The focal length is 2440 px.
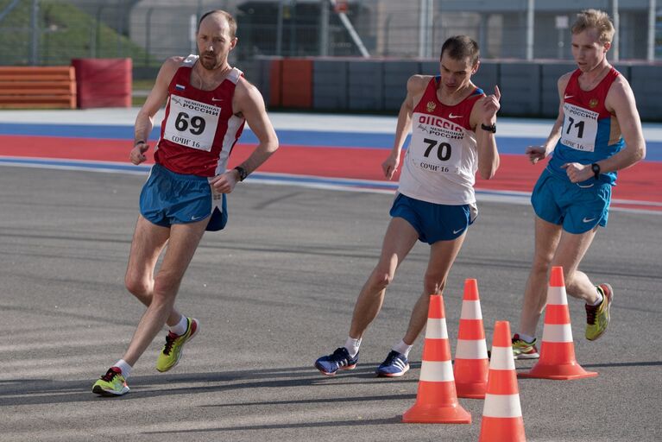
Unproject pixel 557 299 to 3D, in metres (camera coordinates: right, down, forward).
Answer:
(1.24, 0.43, 13.30)

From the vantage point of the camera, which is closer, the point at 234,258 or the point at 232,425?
the point at 232,425

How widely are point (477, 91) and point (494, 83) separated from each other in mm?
44616

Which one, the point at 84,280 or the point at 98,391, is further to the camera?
the point at 84,280

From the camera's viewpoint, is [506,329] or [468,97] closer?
[506,329]

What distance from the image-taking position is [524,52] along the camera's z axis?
2522 inches

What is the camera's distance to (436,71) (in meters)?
57.3

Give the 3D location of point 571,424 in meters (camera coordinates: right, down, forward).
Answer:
(1.13, 0.96, 11.48)

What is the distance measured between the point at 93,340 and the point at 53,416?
3399 millimetres

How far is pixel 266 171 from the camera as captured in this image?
35125 millimetres

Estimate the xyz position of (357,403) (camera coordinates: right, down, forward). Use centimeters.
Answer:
(13, 92, 1223)

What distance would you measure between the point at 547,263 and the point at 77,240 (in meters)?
8.95

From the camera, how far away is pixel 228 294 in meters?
18.0

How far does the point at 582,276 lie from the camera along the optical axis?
14.7 meters

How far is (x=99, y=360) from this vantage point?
13781mm

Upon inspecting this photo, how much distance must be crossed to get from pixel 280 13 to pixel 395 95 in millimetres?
10636

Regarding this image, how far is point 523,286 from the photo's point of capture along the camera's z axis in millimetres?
18953

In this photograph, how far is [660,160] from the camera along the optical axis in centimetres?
3878

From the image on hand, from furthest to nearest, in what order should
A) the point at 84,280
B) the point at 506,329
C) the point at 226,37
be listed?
the point at 84,280 → the point at 226,37 → the point at 506,329

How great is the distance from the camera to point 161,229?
1295cm

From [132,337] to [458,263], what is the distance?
23.9ft

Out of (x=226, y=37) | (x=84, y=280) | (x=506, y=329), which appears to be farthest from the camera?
(x=84, y=280)

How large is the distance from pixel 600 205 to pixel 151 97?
8.96 ft
